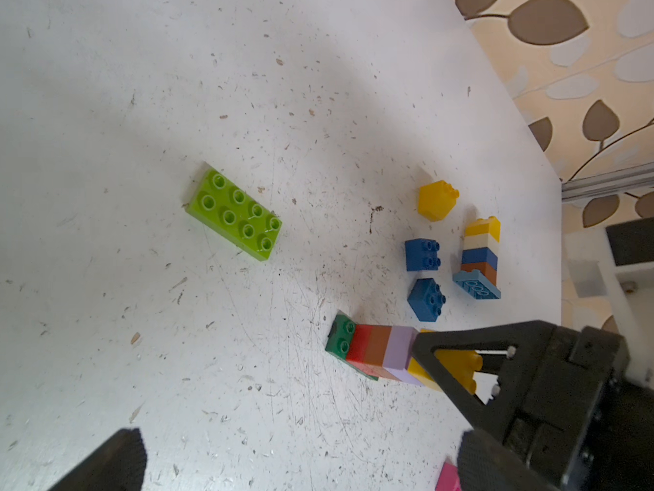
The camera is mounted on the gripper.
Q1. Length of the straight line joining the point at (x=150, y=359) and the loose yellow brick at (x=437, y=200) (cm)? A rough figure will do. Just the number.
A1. 32

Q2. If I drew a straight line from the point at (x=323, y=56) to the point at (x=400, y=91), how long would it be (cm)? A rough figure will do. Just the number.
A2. 12

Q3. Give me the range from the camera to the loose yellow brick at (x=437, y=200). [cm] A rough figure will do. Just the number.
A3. 38

